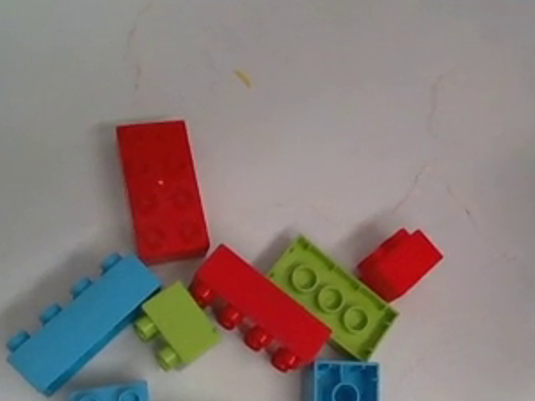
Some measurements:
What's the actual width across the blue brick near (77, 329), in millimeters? About 22 mm.
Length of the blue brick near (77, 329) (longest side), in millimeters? About 63 mm.
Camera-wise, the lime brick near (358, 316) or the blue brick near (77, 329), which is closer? The blue brick.
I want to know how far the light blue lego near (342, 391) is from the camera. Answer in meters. About 0.325 m.
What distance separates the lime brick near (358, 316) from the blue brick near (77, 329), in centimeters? About 12.9 cm.
